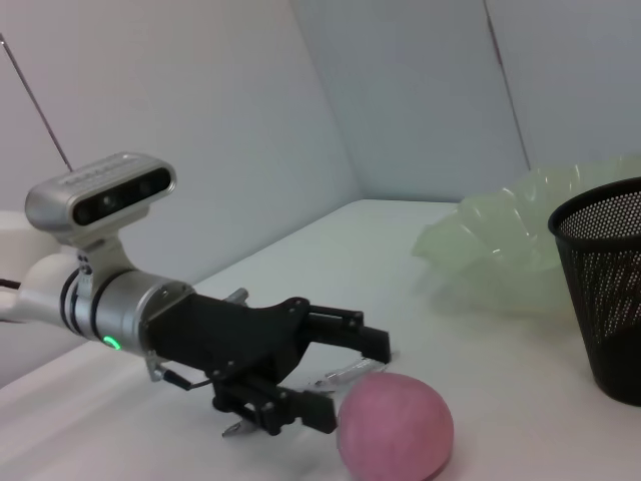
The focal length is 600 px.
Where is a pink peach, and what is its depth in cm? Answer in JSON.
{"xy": [394, 428], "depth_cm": 32.1}
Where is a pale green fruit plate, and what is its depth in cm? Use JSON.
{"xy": [521, 242], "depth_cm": 57.6}
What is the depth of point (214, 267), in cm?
90.2
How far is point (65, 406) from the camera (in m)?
0.63
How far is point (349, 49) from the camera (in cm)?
84.2
